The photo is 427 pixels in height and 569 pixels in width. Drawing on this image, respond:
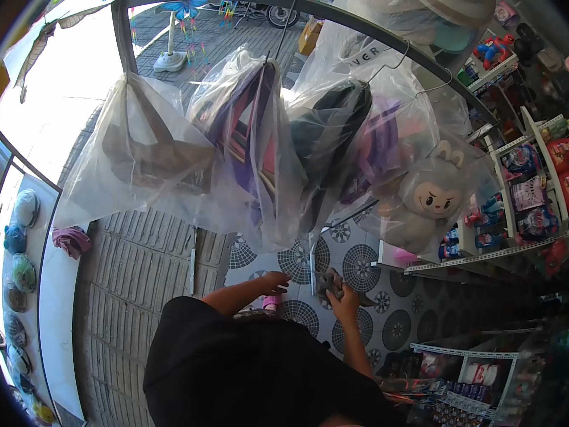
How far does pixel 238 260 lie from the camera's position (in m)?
1.315

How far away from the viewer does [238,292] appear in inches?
18.07

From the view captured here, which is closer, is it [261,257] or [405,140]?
[405,140]

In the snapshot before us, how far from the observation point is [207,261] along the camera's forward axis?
1.268 metres

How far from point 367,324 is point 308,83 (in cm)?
160.0

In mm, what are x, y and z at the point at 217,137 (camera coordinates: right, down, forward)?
(-145, -162, 432)

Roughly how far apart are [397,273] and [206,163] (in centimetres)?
175.9

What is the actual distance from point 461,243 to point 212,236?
1.499 metres

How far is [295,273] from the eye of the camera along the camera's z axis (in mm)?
1398

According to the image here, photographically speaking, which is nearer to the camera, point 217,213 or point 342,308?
point 342,308

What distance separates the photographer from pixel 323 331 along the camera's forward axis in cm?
133.9

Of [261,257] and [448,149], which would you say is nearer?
[448,149]

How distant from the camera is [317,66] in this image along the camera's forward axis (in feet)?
2.067

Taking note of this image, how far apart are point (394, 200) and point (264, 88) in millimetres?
426

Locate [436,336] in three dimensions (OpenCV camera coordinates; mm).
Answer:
(1532, 1257, 1554)

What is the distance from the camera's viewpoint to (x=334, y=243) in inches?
60.83

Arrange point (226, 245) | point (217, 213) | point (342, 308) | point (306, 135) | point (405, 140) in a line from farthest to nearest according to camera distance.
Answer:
point (226, 245) > point (217, 213) > point (342, 308) > point (306, 135) > point (405, 140)

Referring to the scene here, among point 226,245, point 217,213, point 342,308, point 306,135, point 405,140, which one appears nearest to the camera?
point 405,140

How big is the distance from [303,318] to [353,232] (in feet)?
2.418

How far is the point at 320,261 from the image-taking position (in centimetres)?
148.0

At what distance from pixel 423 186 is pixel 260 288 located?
47.9 cm

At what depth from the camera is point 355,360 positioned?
406 mm

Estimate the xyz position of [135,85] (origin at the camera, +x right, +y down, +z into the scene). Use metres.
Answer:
(-0.274, -0.232, 0.275)
